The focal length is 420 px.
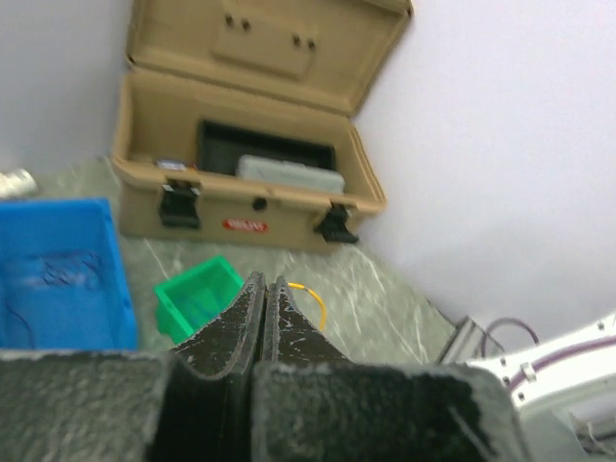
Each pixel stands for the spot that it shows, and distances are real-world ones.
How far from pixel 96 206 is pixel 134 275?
0.132 meters

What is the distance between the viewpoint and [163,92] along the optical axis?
2.285 ft

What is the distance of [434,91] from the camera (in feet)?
2.473

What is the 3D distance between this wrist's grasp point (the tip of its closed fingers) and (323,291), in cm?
63.8

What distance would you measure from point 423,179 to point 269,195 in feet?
1.163

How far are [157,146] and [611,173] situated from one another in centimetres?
75.7

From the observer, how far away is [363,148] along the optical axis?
81.6cm

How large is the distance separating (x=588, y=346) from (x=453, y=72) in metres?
0.497

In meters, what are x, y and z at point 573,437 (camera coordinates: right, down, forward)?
(0.501, 0.391, 0.801)

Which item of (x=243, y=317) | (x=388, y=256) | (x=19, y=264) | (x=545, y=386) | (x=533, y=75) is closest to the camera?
(x=243, y=317)

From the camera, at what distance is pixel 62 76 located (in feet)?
1.985

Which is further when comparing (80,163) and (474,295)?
(474,295)

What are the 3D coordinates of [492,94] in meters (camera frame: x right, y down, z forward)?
(0.303, -0.225, 0.698)

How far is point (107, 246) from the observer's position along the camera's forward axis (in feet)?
1.792

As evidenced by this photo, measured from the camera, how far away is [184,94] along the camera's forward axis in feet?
2.323

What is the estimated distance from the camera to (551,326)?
30.87 inches

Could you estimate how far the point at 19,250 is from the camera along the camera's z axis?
561 mm

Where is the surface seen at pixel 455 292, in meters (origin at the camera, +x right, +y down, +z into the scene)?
(0.306, 0.127, 0.877)

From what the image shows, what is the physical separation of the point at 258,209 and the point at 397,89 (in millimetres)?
362

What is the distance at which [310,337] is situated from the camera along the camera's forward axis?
8.9cm

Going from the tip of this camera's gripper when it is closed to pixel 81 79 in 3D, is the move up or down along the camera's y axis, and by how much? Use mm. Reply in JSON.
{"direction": "up", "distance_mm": 257}

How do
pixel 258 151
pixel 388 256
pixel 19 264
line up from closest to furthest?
pixel 19 264, pixel 258 151, pixel 388 256

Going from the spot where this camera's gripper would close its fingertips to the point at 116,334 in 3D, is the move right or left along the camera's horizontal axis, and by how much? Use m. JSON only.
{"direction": "left", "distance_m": 0.238}

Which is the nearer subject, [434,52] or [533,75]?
[533,75]

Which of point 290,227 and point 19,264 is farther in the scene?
point 290,227

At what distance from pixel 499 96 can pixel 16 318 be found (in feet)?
2.594

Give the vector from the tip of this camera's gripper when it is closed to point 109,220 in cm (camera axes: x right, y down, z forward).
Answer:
(-25.7, -3.2, 40.2)
